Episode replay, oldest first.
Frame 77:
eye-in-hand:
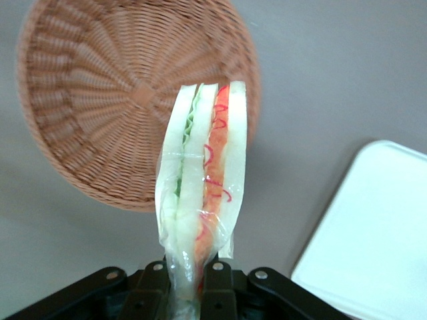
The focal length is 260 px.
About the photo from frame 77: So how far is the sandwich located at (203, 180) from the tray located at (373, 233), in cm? Estimated: 35.0 cm.
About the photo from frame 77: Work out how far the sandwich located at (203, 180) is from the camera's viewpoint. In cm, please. It's roughly 13.9 cm from the lens.
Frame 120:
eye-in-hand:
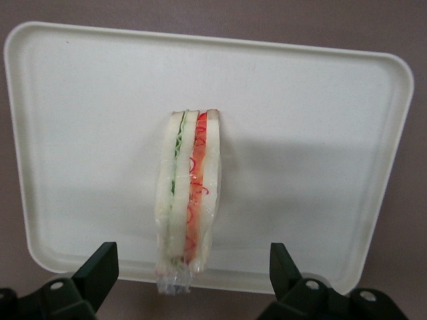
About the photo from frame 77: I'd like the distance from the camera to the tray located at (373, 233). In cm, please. Looks like 37.7 cm.
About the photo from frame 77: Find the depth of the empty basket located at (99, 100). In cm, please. Maybe 34.8 cm.
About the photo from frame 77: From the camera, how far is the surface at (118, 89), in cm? Approximately 34.2 cm.
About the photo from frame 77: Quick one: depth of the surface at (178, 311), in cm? 11.5 cm from the camera.
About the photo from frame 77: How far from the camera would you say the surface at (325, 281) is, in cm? 40.5 cm or so.
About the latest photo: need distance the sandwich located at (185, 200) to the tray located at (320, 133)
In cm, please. It's about 15.4 cm.
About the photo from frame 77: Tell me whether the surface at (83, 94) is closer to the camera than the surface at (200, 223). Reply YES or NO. NO
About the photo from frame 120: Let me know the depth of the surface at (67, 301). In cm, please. Its depth is about 9.5 cm.
